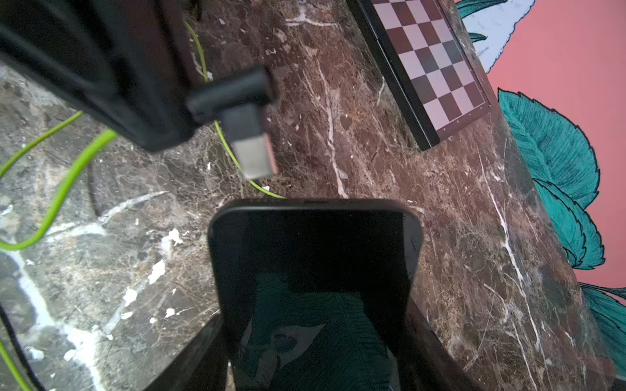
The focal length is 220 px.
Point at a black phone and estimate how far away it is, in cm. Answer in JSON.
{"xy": [315, 257], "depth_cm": 6.9}
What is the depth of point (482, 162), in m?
0.34
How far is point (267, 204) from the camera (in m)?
0.07
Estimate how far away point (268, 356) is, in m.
0.09
